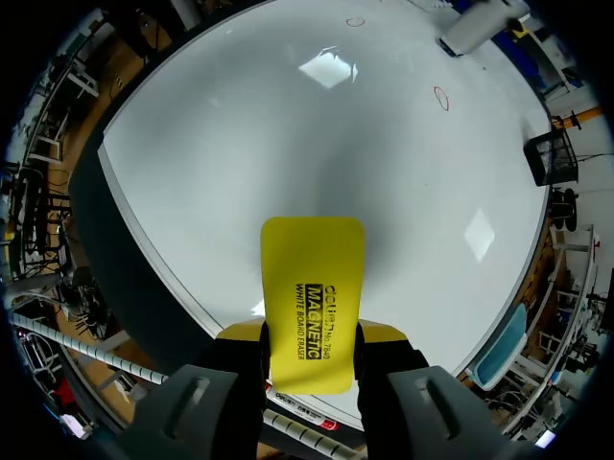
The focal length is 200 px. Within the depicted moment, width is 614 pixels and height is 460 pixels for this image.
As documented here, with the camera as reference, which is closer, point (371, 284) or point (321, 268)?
point (321, 268)

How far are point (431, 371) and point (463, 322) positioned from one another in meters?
0.176

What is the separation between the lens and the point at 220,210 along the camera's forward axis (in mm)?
153

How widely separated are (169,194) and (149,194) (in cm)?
3.0

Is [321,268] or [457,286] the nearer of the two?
[321,268]

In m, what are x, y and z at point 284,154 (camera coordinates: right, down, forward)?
(-0.022, -0.065, 0.155)

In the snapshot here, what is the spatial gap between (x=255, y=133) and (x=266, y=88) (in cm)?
5.4

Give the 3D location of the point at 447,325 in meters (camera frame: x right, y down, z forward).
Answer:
(0.142, 0.095, 0.161)

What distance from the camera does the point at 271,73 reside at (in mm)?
154

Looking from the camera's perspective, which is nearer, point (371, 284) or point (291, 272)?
point (291, 272)

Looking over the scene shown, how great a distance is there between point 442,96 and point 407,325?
0.257 meters

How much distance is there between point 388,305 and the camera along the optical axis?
0.158m

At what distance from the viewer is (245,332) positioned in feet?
0.276

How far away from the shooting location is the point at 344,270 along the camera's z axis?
0.088 meters

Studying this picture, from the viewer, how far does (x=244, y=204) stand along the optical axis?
0.154m

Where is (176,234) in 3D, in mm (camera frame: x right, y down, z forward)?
(-122, 0, 152)

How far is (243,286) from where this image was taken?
0.154 m

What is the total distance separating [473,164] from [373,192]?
5.35 inches

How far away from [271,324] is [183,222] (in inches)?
4.88

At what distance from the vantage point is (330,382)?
91mm

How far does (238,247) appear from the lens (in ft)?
0.505
